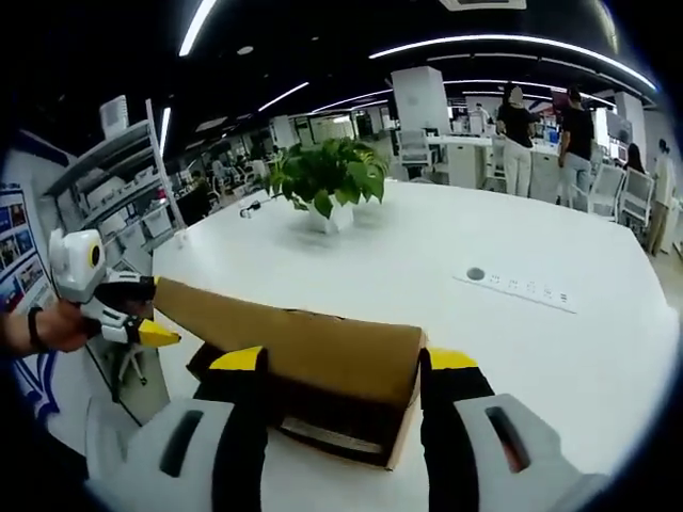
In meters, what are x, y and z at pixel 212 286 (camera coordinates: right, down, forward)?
(-0.384, 0.103, 0.583)

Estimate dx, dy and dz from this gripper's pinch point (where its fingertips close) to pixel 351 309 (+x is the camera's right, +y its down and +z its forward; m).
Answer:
(0.006, 0.053, 0.282)

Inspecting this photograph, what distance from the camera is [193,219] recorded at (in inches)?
86.72

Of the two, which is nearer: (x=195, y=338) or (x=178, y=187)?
(x=195, y=338)

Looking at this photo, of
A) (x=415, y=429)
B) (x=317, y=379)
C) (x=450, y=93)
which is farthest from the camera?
(x=450, y=93)

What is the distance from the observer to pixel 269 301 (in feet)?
1.575

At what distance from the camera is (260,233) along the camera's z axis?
33.77 inches

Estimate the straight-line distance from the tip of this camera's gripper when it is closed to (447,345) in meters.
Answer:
0.240

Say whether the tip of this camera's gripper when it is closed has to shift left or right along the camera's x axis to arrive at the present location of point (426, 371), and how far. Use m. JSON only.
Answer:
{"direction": "right", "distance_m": 0.025}

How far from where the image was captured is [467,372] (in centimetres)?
7.4

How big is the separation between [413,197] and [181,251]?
1.121 metres

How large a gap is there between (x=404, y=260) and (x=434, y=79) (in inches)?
222.29

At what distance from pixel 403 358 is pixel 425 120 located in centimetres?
564.9

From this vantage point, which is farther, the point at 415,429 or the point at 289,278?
the point at 289,278

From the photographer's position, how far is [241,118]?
5.003m

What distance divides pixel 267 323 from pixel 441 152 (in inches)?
146.80

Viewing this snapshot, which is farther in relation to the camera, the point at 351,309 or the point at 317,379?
the point at 351,309

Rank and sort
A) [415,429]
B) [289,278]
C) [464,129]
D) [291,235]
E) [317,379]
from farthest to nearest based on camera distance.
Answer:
[464,129] > [291,235] > [289,278] > [415,429] > [317,379]

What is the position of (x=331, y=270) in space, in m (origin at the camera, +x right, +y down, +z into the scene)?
(-0.027, 0.044, 0.536)

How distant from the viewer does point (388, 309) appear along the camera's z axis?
1.283 ft

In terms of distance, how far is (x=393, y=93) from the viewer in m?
4.618

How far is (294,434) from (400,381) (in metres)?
0.182

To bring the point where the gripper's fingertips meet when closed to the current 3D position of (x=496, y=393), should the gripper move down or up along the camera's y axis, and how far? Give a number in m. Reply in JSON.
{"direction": "down", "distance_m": 0.133}

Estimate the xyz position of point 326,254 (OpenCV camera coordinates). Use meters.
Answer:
(-0.045, 0.007, 0.607)

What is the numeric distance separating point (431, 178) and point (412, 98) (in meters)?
2.735

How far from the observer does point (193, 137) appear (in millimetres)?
4481

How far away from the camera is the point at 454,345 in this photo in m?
0.292
